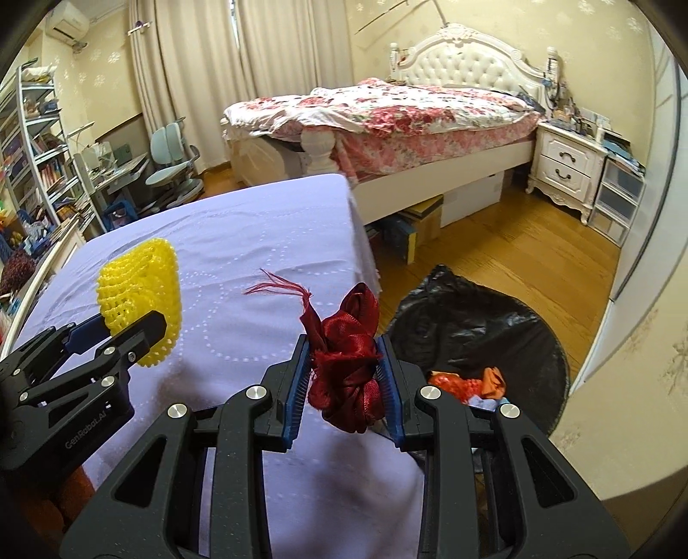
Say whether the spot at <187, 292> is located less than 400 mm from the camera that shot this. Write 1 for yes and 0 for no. 1
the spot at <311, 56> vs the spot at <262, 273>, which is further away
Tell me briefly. the spot at <311, 56>
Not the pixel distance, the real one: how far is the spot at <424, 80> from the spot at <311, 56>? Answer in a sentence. It's about 1317 mm.
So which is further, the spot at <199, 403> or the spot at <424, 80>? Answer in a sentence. The spot at <424, 80> is further.
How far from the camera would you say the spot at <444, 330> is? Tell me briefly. About 384 mm from the camera.
